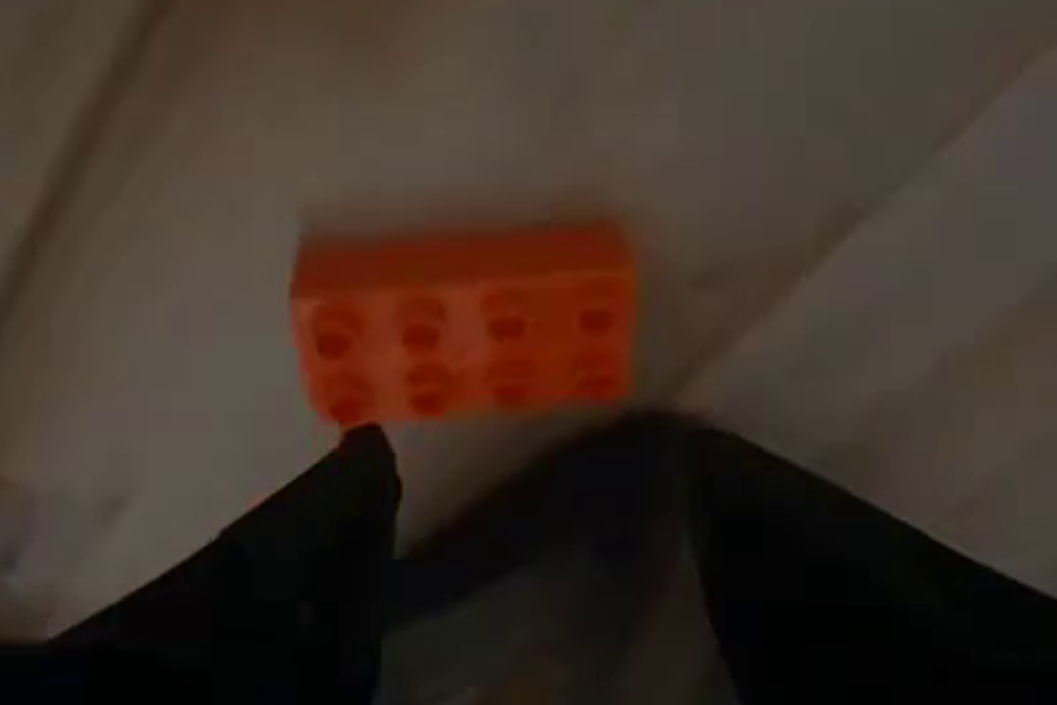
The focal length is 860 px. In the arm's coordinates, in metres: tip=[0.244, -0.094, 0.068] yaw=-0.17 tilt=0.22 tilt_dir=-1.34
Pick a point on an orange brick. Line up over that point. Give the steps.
Orange brick: pixel (451, 324)
Spot straight below the gripper: (495, 242)
Gap right in the image ≈ -0.010 m
Gap up in the image ≈ -0.013 m
Image right, in the arm's axes = (cos(yaw), sin(yaw)) = (cos(-0.17), sin(-0.17)) = (0.986, -0.169)
Image up, in the arm's axes = (-sin(yaw), cos(yaw)) = (0.169, 0.986)
Move = gap right × image right + gap up × image up = -0.010 × (0.986, -0.169) + (-0.013) × (0.169, 0.986) = (-0.012, -0.011) m
Goal = tip + move = (0.244, -0.094) + (-0.012, -0.011) = (0.232, -0.105) m
Distance to move = √((-0.012)² + (-0.011)²) = 0.016 m
Lined up before moving (within 0.02 m)? 0.016 < 0.02, so yes
